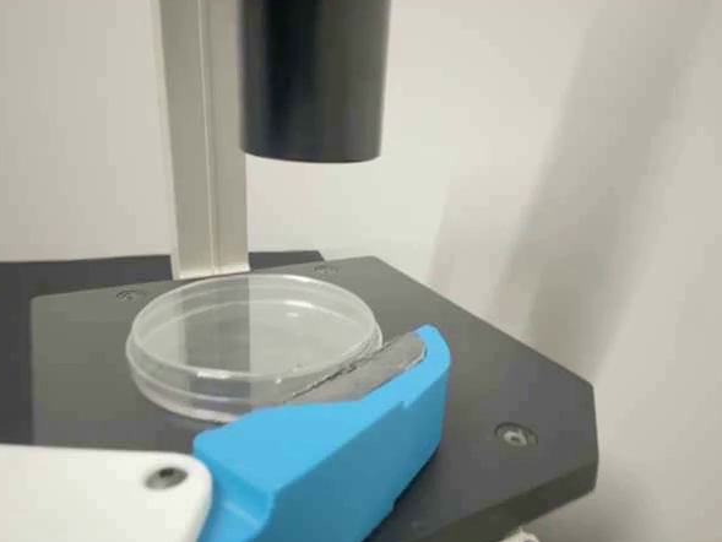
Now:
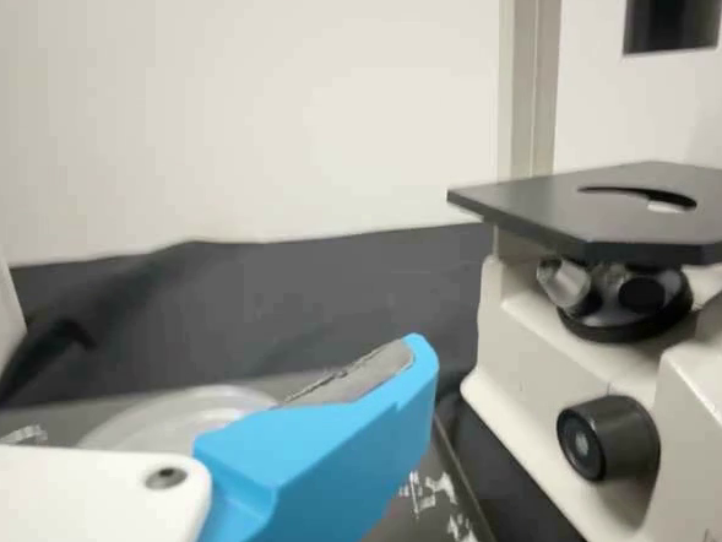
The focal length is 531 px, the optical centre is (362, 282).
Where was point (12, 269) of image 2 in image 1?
out of view
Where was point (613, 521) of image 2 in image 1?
out of view
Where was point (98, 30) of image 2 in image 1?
out of view
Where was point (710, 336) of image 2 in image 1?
out of view
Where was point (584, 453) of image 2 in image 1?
out of view
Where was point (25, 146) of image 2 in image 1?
out of view
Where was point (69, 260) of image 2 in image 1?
out of view
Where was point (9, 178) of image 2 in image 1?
out of view
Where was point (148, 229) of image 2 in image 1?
out of view
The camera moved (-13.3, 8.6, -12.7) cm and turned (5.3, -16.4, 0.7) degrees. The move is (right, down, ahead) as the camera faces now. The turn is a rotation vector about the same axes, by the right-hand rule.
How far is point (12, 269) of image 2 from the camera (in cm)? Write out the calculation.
Match in image 1: out of view, so can't triangulate
Depth by eye ≈ 97.8 cm
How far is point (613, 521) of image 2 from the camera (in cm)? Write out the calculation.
Match in image 1: out of view, so can't triangulate
Depth by eye ≈ 29.5 cm
